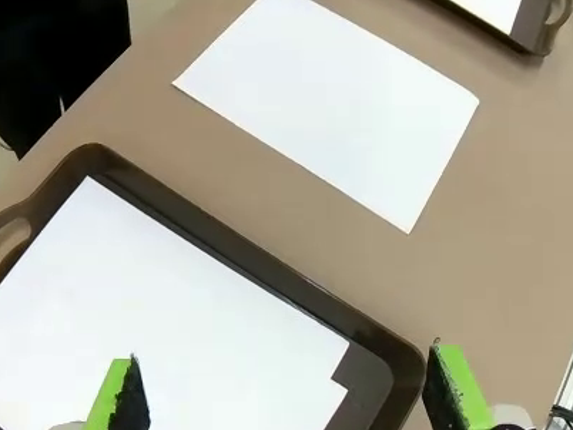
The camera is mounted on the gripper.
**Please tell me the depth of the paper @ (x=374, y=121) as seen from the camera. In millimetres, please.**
Close to 553 millimetres.

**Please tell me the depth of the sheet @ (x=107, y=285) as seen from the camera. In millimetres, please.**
Close to 453 millimetres.

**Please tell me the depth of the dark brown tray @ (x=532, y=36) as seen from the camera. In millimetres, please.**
Close to 631 millimetres.

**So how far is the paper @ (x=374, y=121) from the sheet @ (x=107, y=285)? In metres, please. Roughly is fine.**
Somewhere around 0.33 metres.

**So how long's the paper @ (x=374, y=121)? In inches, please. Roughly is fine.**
It measures roughly 12 inches.

